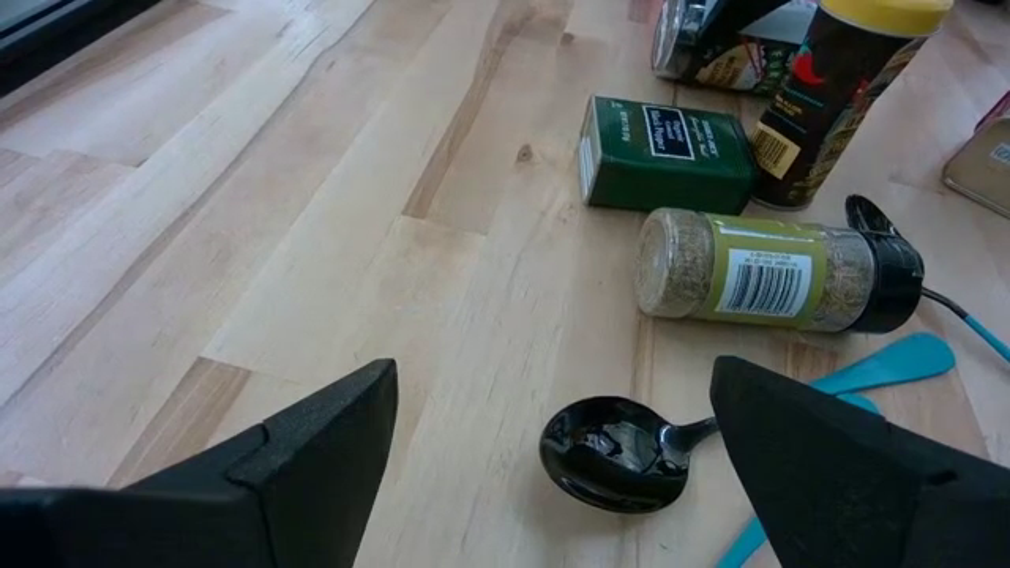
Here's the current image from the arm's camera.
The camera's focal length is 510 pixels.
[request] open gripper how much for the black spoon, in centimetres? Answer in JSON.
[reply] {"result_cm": 3.7}
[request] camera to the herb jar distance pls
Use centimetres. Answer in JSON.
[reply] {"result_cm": 19.4}
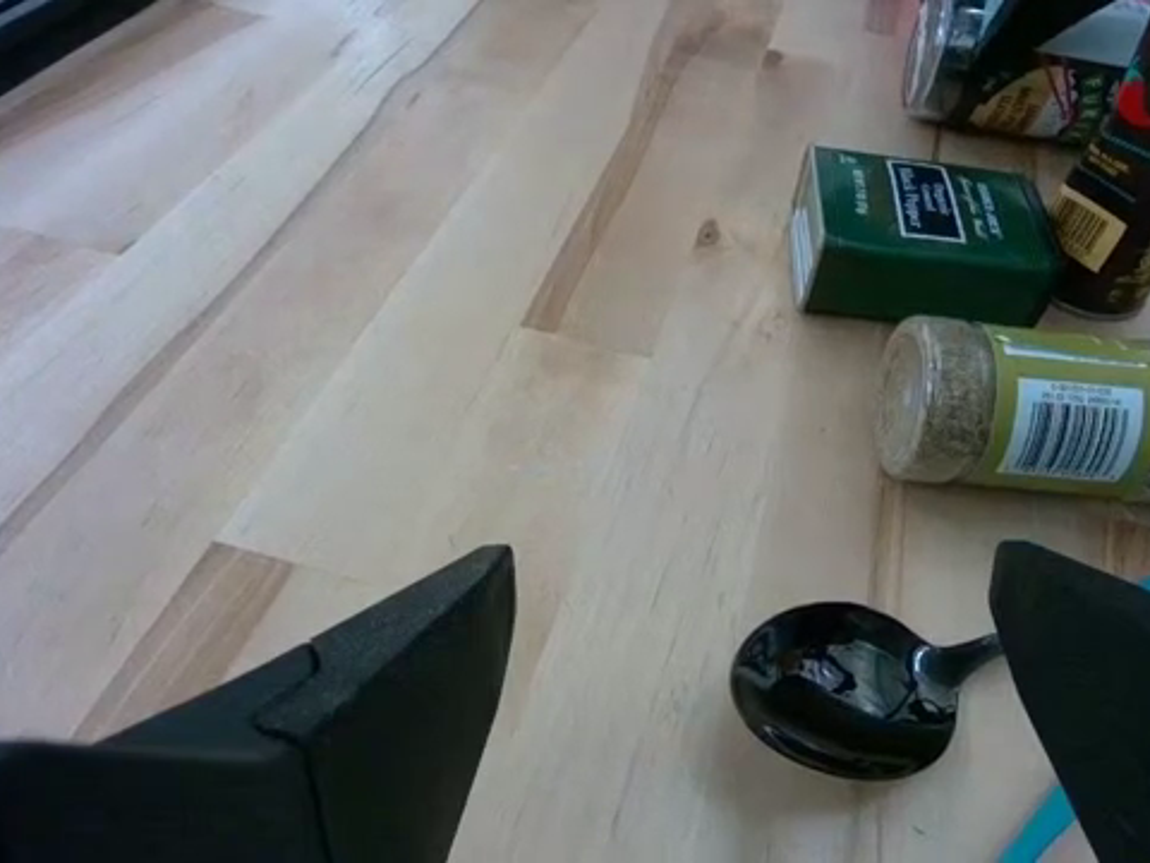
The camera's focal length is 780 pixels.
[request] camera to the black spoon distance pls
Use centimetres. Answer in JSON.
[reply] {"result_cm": 15.7}
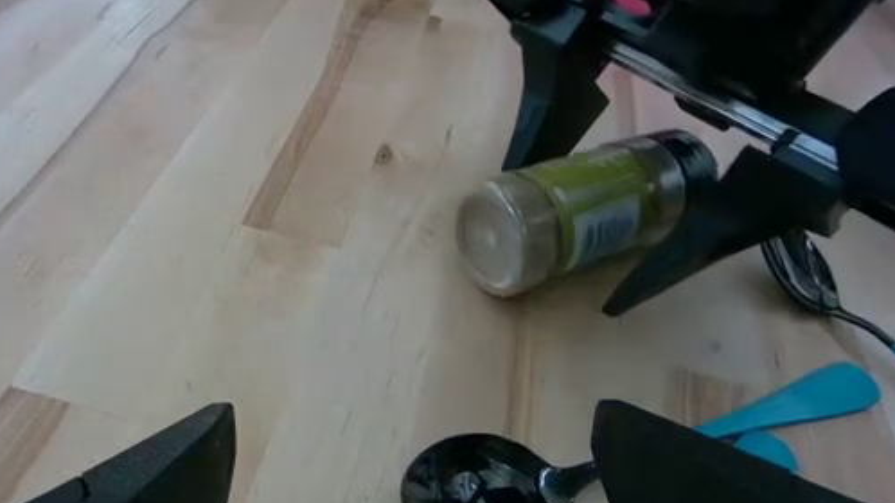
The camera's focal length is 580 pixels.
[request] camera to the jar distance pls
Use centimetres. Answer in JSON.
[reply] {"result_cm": 20.8}
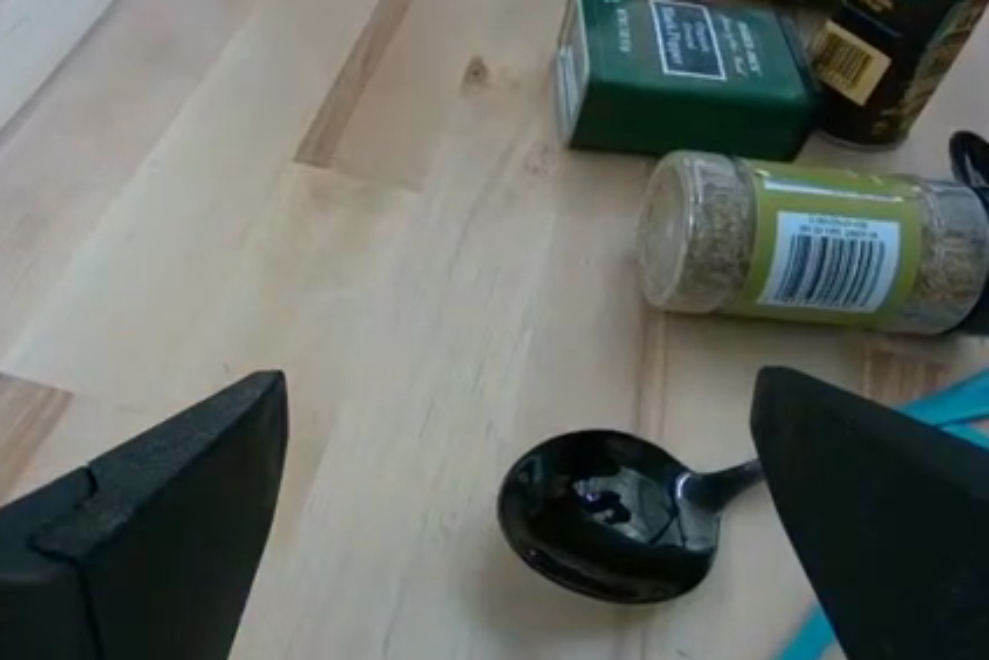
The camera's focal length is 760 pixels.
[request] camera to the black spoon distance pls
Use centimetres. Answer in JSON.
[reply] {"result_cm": 15.7}
